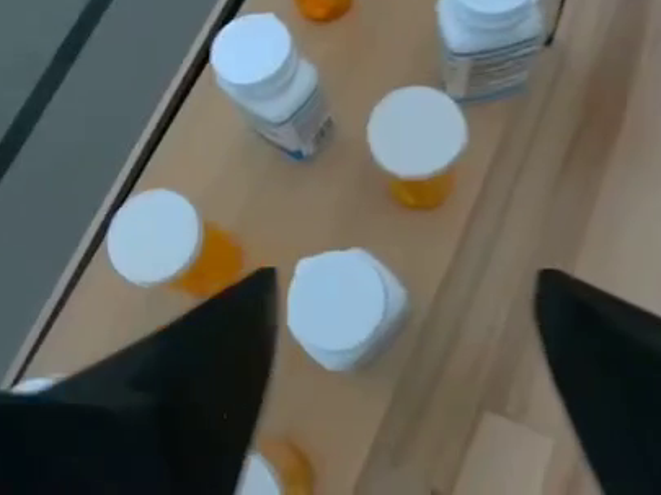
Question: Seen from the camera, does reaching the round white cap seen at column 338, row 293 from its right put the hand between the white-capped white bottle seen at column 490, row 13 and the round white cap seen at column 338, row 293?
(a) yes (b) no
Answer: (a)

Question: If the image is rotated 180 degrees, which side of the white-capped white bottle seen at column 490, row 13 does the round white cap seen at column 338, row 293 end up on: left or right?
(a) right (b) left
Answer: (a)

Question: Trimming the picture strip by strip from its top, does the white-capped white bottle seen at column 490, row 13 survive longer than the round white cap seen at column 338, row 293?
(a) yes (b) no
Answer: (b)

